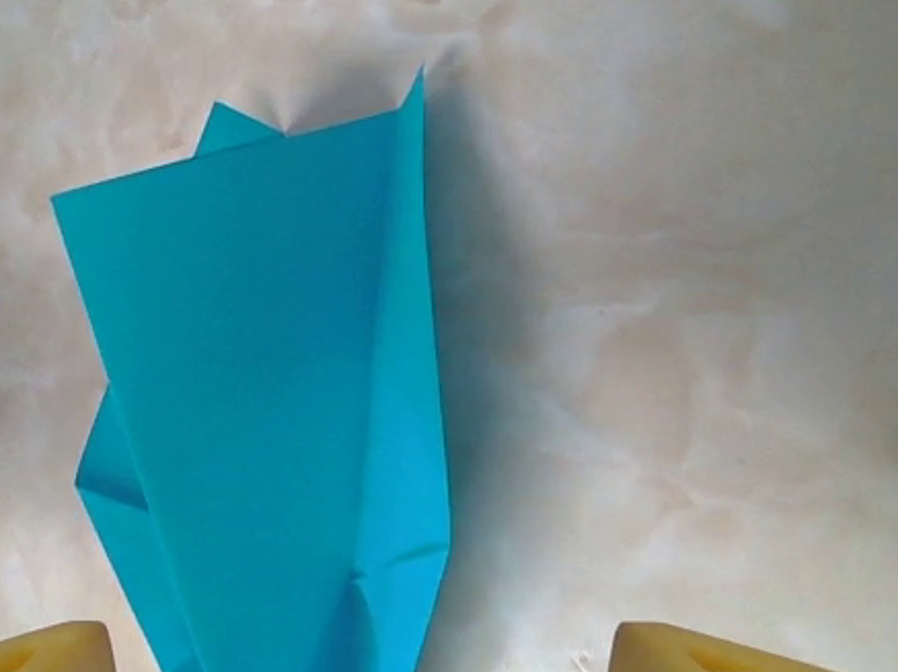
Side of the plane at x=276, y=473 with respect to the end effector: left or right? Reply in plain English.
The side of the gripper that the plane at x=276, y=473 is on is the left.
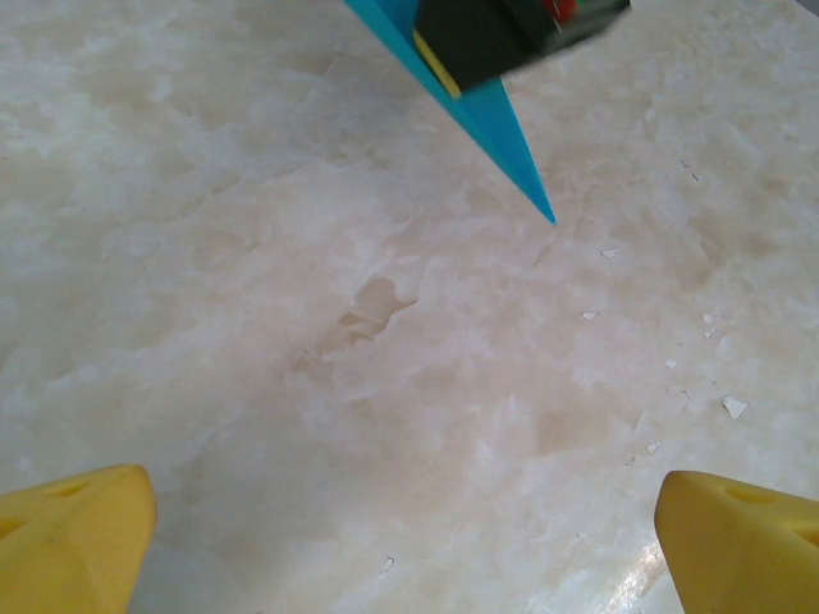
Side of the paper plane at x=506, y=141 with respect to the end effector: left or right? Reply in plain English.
The side of the gripper that the paper plane at x=506, y=141 is on is the right.
